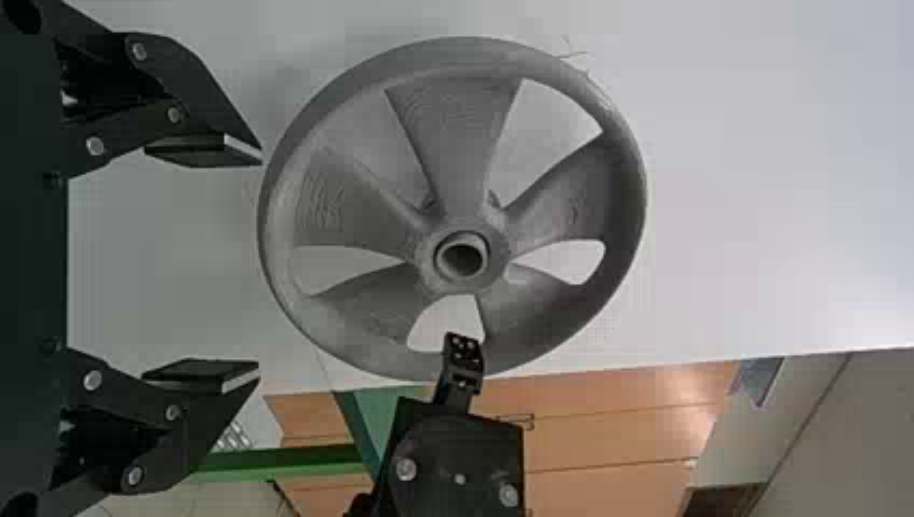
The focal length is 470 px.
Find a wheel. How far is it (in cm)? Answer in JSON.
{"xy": [458, 141], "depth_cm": 30.7}
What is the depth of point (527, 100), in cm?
37.8
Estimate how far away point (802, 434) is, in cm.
208.2
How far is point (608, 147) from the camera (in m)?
0.32
